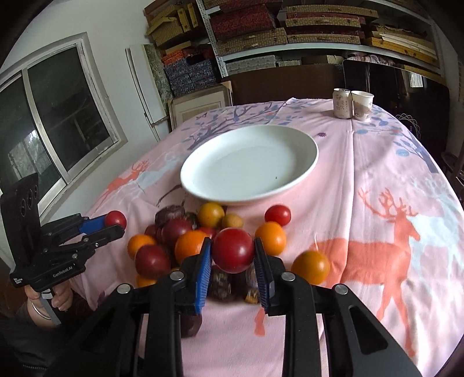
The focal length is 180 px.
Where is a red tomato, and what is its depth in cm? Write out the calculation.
Pixel: (279, 214)
Endpoints: (266, 211), (291, 218)
Size in pixels = sqrt((291 - 266)^2 + (218 - 211)^2) = 26 px
Actual size: about 3.2 cm
Depth = focal length * actual size / size in pixels = 180 * 3.2 / 26 = 22.2 cm
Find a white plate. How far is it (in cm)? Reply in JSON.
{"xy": [244, 165], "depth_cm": 34.5}
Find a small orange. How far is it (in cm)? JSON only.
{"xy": [271, 233], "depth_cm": 18.4}
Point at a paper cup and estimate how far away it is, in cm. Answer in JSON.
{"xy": [363, 100], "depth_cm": 34.9}
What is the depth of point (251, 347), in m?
0.116
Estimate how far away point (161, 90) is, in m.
1.411
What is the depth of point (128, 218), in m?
0.321
